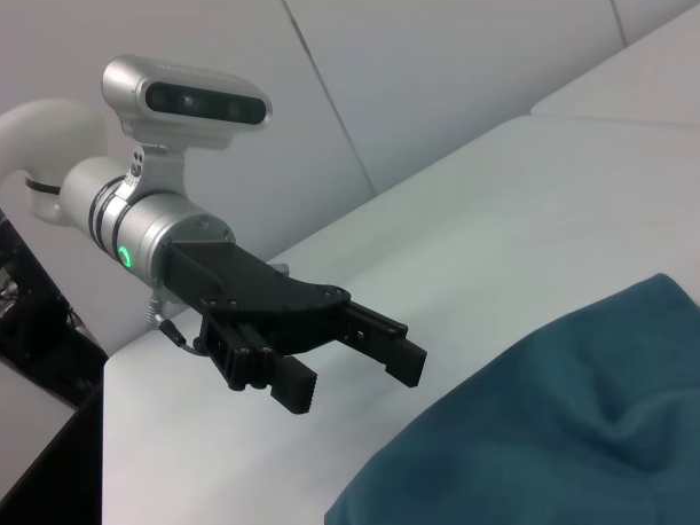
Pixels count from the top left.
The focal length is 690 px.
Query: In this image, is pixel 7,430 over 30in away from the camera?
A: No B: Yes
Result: B: Yes
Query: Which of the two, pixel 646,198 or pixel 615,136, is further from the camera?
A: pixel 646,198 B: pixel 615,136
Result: B: pixel 615,136
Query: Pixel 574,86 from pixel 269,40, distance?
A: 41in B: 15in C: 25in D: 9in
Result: B: 15in
